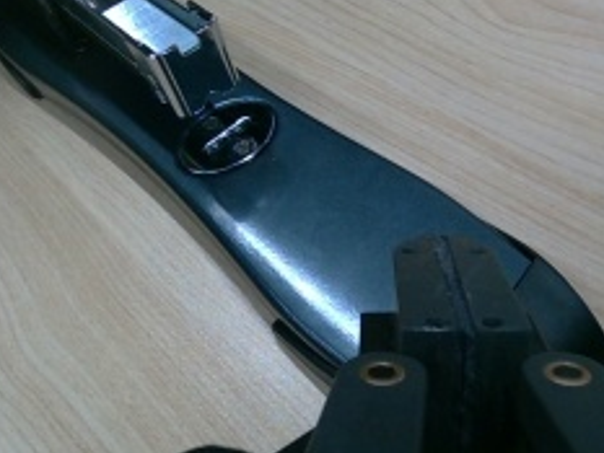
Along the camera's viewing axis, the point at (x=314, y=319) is 120 mm out.
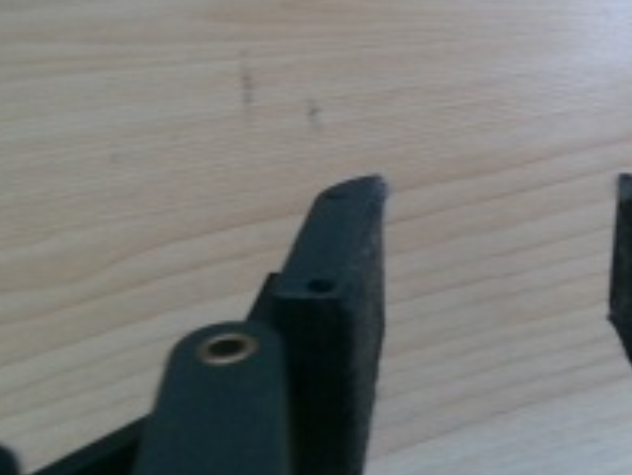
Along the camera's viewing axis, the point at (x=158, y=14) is 277 mm out.
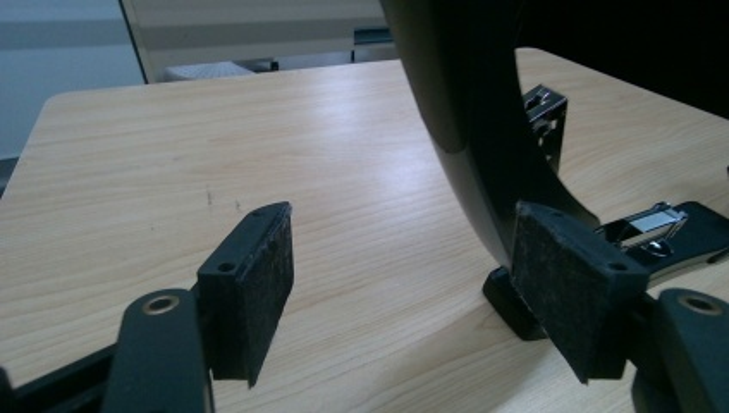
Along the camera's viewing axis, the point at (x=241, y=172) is 340 mm out.
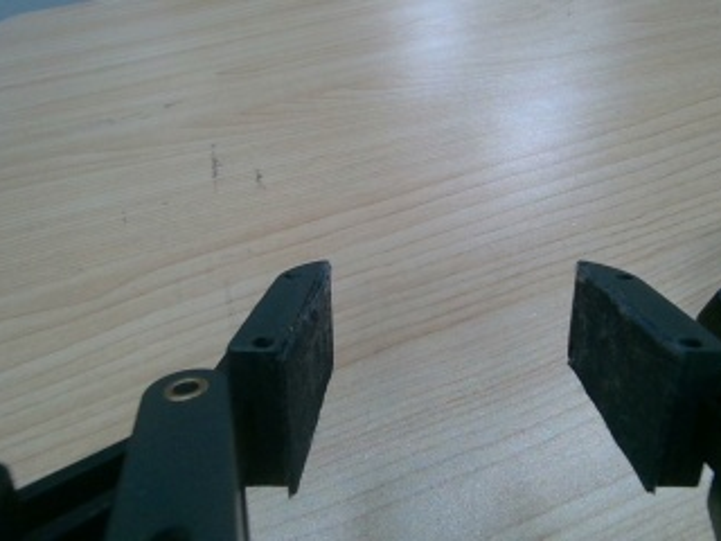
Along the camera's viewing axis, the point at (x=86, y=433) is 166 mm out.
